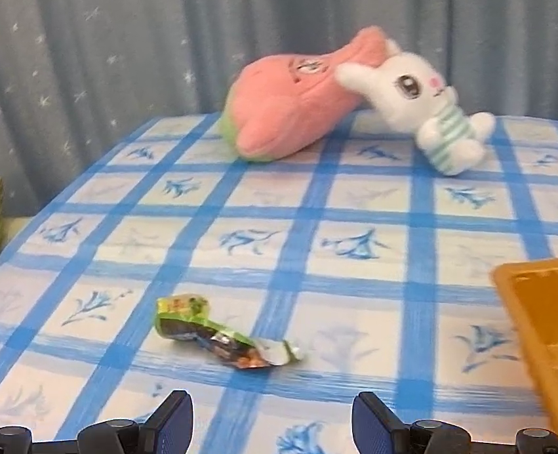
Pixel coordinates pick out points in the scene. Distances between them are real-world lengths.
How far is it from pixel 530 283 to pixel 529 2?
544 millimetres

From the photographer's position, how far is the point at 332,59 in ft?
1.909

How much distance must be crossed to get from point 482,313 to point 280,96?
348 millimetres

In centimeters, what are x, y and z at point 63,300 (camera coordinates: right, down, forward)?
(-21.7, 7.0, 45.6)

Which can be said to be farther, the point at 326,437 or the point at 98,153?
the point at 98,153

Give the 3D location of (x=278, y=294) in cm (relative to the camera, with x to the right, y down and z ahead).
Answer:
(-0.1, 5.9, 42.8)

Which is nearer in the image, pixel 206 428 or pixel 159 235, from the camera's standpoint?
pixel 206 428

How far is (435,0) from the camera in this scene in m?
0.687

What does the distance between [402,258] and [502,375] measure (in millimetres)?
155

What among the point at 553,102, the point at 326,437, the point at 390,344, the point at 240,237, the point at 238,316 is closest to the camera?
the point at 326,437

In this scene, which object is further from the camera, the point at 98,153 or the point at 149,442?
the point at 98,153

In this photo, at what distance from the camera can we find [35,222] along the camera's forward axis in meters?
0.595

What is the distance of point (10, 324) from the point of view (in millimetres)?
433

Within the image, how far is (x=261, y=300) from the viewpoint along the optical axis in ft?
1.397

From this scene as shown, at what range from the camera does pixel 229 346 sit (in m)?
0.353

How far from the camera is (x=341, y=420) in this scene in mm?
311

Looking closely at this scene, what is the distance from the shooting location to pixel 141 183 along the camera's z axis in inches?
25.45

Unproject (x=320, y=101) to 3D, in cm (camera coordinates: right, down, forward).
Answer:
(5.1, -15.4, 58.8)

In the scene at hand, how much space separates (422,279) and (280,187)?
0.228 m

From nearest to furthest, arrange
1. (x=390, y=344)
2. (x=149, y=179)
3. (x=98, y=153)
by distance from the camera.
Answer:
(x=390, y=344) → (x=149, y=179) → (x=98, y=153)

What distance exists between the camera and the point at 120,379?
36.3cm

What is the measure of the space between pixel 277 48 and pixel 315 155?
29.6 cm

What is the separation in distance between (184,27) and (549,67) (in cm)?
63.4
